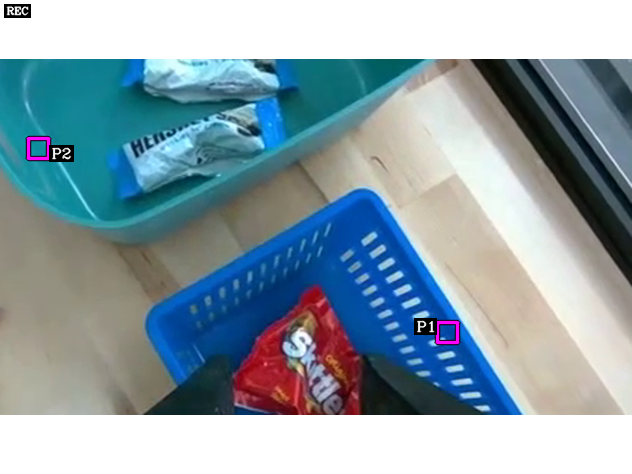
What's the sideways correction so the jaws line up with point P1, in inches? right: 2.7 inches
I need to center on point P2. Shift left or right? left
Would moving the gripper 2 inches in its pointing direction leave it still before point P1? yes
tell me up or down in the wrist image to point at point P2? up
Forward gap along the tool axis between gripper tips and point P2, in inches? 6.4 inches
